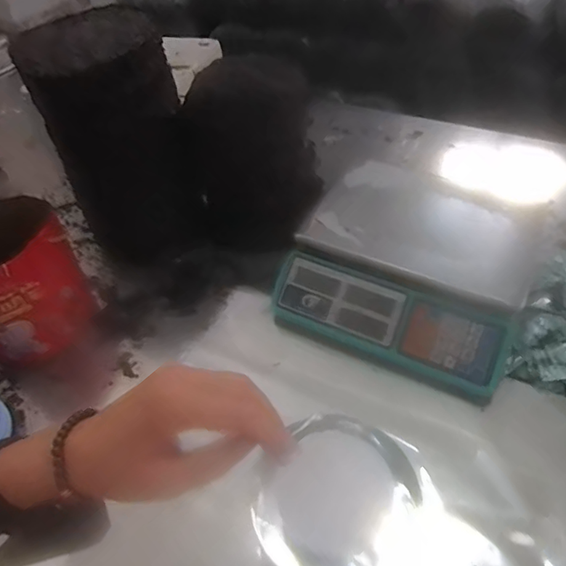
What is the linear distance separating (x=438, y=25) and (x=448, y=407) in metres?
1.230

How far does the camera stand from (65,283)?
706 millimetres

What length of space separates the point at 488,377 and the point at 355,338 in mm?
174

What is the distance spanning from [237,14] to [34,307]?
138.8 cm

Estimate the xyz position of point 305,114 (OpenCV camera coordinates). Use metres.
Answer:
(0.036, -0.268, 0.765)

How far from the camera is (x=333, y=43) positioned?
156.7 cm

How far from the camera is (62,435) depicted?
301 mm

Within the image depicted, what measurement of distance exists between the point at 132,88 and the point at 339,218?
13.58 inches

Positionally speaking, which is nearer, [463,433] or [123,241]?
[463,433]

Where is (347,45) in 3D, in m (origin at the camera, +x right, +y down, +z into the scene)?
(0.211, -0.776, 1.546)

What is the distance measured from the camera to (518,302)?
62.3 centimetres

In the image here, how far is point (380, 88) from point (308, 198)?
0.964 meters

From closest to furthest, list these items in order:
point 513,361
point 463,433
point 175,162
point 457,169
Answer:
1. point 463,433
2. point 513,361
3. point 175,162
4. point 457,169

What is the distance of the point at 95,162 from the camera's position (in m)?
0.789

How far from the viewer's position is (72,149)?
783mm

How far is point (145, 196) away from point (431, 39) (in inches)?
43.27

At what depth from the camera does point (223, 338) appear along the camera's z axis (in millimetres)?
735

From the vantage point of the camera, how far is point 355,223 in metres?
0.727

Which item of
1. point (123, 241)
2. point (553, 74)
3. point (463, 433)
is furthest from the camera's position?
point (553, 74)

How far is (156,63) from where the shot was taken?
0.679 m

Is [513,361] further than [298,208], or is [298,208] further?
[298,208]

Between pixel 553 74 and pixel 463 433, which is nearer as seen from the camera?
pixel 463 433

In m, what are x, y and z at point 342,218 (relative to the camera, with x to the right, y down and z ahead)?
(0.089, -0.096, 0.730)
